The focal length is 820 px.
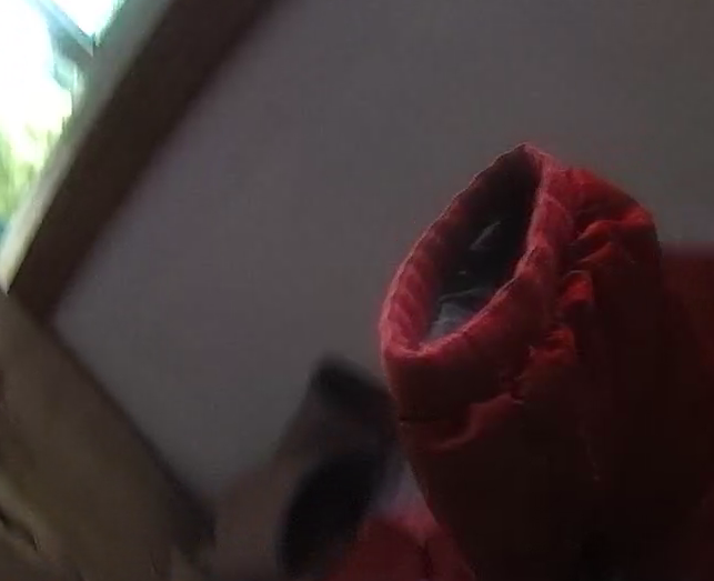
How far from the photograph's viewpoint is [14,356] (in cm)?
90.9

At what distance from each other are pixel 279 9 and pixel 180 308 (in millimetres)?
334

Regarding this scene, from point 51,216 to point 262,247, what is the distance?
0.880ft

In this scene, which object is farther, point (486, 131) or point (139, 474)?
point (139, 474)

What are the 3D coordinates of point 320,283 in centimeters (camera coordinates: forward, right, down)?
(73.0, -3.2, -0.6)

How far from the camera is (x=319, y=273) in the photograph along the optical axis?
28.56 inches

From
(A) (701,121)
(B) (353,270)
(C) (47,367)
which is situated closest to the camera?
(A) (701,121)

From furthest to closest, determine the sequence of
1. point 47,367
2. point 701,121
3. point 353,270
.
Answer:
point 47,367 → point 353,270 → point 701,121

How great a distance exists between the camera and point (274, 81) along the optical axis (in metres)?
0.642

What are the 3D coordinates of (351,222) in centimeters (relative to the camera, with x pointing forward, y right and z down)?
(68.3, -0.5, -5.5)

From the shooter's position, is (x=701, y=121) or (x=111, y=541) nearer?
(x=701, y=121)

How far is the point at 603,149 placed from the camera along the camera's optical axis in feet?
1.835

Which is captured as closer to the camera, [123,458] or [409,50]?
[409,50]

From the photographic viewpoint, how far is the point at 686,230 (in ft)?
1.841

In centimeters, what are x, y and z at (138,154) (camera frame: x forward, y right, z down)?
(74.5, -20.3, -12.4)

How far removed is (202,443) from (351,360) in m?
0.264

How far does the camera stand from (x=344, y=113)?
0.631m

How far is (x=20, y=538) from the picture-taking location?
87.3cm

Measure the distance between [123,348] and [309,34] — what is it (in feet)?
1.462

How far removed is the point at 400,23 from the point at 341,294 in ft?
0.820

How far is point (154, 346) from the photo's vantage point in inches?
34.56

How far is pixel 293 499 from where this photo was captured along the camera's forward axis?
67.6 centimetres

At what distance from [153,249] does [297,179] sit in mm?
195
